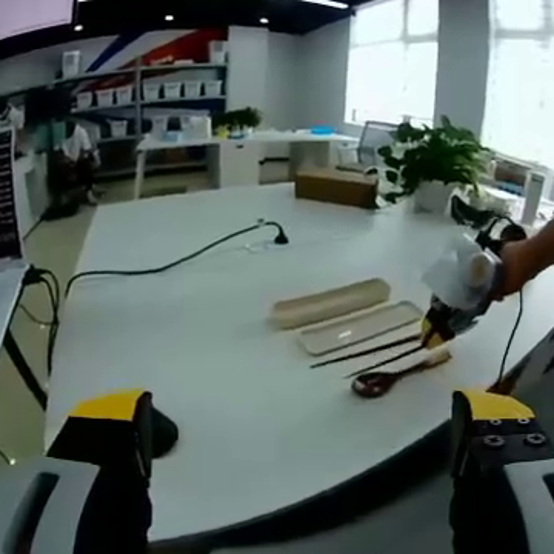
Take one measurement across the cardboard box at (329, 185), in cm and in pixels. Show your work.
Actual size ≈ 31.0 cm
Opposite edges: (296, 180), (375, 192)
Apparent size = √((375 − 296)² + (192 − 180)²) = 80 px
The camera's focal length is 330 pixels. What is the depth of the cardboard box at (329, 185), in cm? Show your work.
Depth = focal length × actual size / apparent size = 330 × 31.0 / 80 = 127.9 cm
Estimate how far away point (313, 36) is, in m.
5.435
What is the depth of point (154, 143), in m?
3.186
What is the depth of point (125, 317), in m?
0.512
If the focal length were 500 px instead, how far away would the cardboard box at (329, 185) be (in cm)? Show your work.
Depth = focal length × actual size / apparent size = 500 × 31.0 / 80 = 193.8 cm
